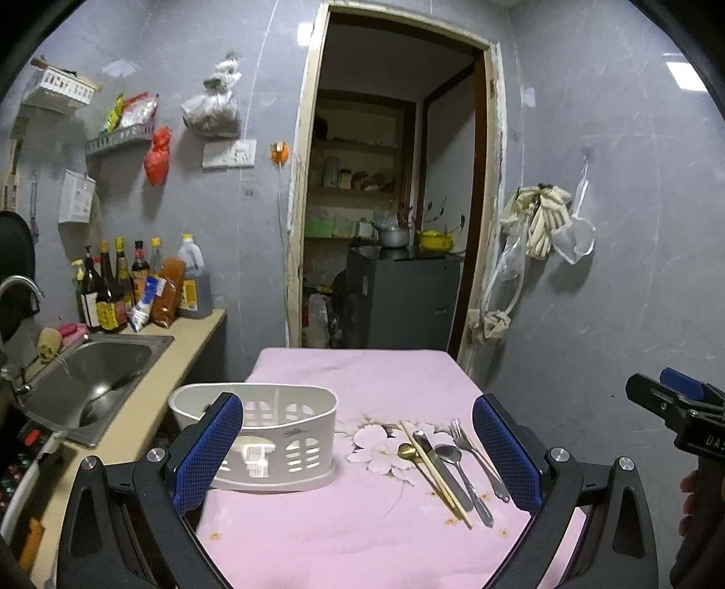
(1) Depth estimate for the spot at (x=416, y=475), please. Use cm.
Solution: 32.6 centimeters.
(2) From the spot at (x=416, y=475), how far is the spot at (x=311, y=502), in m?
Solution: 0.143 meters.
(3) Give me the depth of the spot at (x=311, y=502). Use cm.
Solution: 28.0 centimeters.
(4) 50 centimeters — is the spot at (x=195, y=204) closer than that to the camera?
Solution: No.
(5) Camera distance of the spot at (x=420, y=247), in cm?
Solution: 151.8 centimeters.
